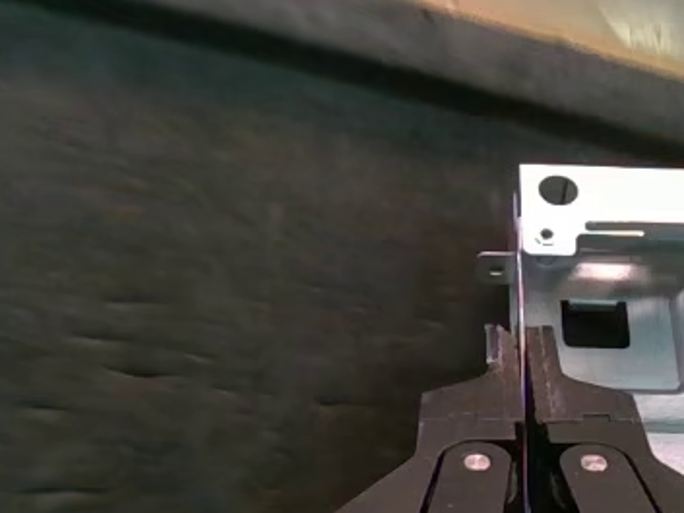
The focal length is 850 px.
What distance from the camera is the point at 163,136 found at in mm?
177

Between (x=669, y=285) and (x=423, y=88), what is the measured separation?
71 millimetres

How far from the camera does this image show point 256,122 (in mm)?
184

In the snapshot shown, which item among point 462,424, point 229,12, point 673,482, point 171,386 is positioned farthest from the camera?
point 229,12

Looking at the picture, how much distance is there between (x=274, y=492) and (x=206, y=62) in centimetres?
9.1

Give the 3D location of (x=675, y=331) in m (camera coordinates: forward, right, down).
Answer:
(0.171, 0.071, 0.016)

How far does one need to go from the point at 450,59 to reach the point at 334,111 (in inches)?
1.18

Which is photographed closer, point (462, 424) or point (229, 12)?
point (462, 424)

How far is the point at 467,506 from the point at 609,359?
80 mm

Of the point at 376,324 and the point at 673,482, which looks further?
the point at 376,324

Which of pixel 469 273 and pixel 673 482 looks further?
pixel 469 273

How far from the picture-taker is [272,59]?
0.191m

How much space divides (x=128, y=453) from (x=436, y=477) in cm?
6.1

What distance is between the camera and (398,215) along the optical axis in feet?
0.597

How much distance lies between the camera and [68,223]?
16.5cm

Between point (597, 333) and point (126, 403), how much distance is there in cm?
9.3

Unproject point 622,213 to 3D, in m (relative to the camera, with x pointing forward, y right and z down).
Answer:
(0.162, 0.055, -0.009)

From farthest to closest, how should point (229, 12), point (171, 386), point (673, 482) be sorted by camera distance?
point (229, 12)
point (171, 386)
point (673, 482)

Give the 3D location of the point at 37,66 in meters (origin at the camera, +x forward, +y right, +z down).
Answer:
(0.177, -0.058, -0.036)

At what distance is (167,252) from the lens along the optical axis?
6.55 inches

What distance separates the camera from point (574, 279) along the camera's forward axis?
17.2 cm

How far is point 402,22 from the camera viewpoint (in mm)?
196

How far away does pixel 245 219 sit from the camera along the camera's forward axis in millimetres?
174
